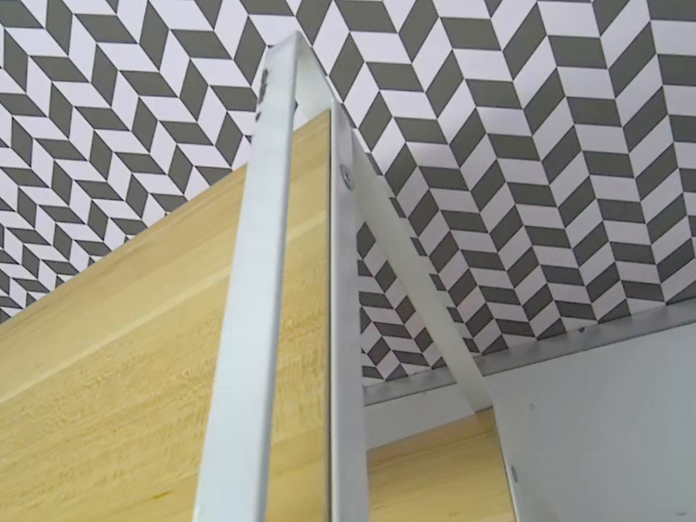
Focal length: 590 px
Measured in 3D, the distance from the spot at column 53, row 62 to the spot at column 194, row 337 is 12.5 inches.
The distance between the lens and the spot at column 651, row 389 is 17.9 inches.
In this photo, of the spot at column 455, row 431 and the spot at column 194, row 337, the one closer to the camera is the spot at column 194, row 337.
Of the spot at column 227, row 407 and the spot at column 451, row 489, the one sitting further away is the spot at column 451, row 489.
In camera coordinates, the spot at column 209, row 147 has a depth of 17.3 inches.
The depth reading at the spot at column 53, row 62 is 15.7 inches.
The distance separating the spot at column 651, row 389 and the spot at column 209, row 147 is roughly 14.0 inches.
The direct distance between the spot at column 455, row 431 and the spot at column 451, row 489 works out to 1.2 inches.
